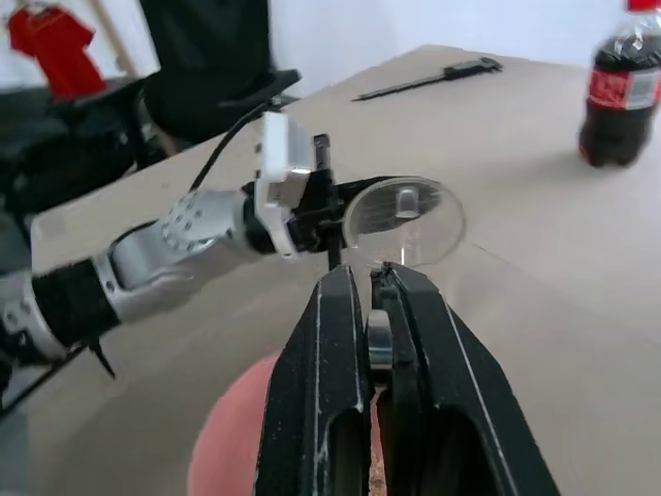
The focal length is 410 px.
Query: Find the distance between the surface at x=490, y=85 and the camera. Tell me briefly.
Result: Approximately 24.4 in.
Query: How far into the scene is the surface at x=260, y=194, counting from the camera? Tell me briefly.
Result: Roughly 9.6 in.
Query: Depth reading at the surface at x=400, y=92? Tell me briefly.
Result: Roughly 26.1 in from the viewpoint.
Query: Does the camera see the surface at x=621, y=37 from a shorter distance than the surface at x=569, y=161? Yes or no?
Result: Yes
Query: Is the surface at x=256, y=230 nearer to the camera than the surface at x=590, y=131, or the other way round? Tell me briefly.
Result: Pretty sure it's the surface at x=256, y=230.
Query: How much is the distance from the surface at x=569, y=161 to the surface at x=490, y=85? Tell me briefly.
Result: roughly 9.7 in
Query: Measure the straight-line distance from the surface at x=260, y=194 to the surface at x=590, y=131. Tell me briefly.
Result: Roughly 13.8 in.
